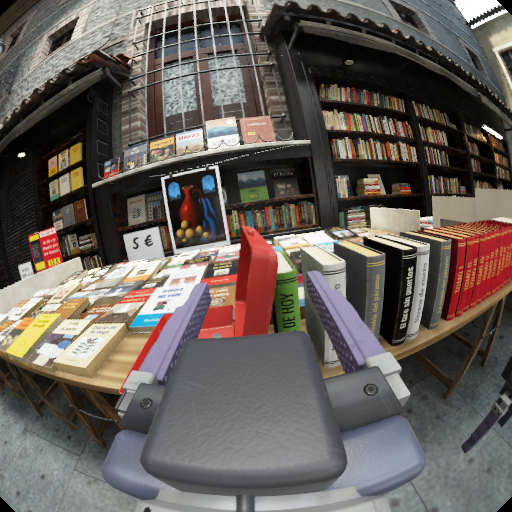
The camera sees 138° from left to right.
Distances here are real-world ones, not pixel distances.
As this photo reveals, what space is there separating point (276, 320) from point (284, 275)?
0.07 m

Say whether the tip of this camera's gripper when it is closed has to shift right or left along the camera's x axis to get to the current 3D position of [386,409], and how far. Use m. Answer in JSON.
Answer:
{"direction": "right", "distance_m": 0.033}

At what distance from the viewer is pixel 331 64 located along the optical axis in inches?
58.62

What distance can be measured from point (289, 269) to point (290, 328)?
78 mm

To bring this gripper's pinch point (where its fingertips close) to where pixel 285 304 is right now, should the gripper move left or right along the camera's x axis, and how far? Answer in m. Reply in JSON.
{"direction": "right", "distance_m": 0.035}

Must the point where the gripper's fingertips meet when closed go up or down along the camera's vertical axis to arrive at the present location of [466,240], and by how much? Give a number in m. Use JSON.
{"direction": "up", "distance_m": 0.054}

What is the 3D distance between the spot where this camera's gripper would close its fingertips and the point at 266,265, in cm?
2.5

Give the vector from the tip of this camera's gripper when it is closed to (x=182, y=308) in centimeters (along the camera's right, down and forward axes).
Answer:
(-4.8, 0.9, -4.1)

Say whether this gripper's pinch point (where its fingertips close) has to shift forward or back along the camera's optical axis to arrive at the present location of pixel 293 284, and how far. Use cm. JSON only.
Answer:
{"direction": "forward", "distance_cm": 8.4}

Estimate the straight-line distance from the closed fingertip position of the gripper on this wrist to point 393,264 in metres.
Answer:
0.24

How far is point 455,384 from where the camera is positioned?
0.55m

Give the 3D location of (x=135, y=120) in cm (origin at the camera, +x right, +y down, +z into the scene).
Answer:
(-139.9, -157.4, 182.9)

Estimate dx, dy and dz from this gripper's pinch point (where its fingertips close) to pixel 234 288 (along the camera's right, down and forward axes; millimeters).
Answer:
(-67, 74, 471)

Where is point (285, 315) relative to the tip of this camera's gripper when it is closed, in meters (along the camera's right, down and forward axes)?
(0.036, 0.051, 0.092)

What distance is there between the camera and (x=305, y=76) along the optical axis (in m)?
1.51

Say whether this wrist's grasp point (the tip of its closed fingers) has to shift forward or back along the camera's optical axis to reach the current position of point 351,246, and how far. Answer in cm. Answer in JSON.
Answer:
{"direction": "forward", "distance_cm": 16.1}

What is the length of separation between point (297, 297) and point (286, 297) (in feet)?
0.05

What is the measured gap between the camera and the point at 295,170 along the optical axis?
204.7cm

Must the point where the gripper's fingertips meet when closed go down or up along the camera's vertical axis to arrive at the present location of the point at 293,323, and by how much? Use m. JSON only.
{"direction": "down", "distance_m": 0.063}

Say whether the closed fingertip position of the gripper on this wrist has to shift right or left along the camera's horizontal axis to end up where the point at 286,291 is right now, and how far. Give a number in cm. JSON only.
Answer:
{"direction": "right", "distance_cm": 3.5}
